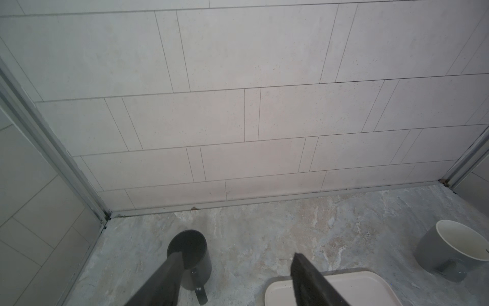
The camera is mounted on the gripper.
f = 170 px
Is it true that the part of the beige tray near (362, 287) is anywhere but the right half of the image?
No
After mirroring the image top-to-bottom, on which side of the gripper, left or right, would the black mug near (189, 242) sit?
Left
